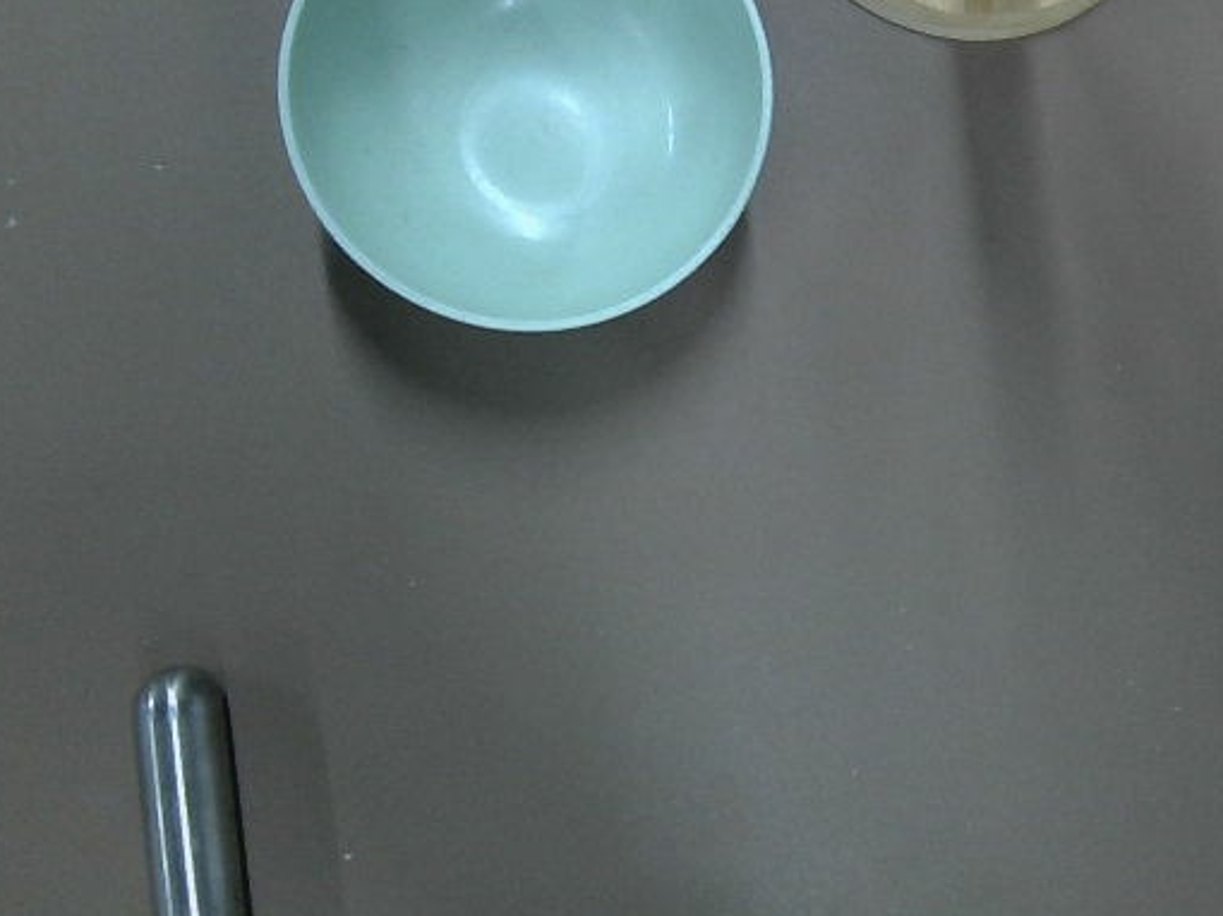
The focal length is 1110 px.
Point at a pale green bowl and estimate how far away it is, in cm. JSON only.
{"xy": [523, 85], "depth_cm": 35.0}
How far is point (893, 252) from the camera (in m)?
0.370
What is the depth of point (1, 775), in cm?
33.5
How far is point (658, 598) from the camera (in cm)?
35.8
